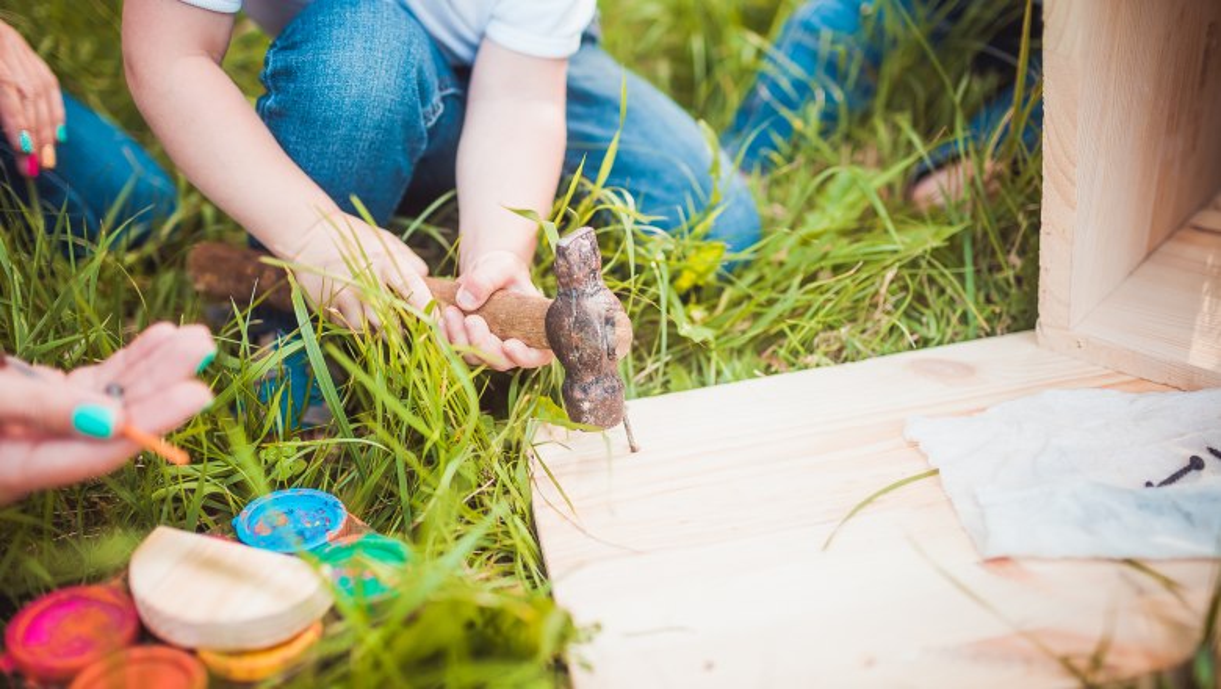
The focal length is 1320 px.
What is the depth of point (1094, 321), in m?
0.797
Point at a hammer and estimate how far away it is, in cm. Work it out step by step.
Position in the image: (506, 315)
Edge pixels: (187, 259), (628, 343)
Size in the image = √((628 - 187)² + (343 - 259)²) = 449 px
Physical size ≈ 23.6 cm
Distance = focal length · physical size / size in the image = 1320 · 23.6 / 449 = 69.4 cm
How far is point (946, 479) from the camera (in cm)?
69.1
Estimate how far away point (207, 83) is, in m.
0.745
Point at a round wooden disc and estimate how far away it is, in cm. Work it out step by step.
Position in the image: (223, 592)
Edge pixels: (129, 578), (327, 608)
Size in the image = √((327 - 129)² + (608 - 578)²) = 200 px
Physical size ≈ 9.1 cm
Distance = focal length · physical size / size in the image = 1320 · 9.1 / 200 = 60.1 cm
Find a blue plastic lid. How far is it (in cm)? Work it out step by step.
Position in the image: (291, 520)
Edge pixels: (234, 528), (346, 514)
Size in the image = √((346 - 234)² + (528 - 514)²) = 113 px
Physical size ≈ 5.8 cm
Distance = focal length · physical size / size in the image = 1320 · 5.8 / 113 = 67.8 cm
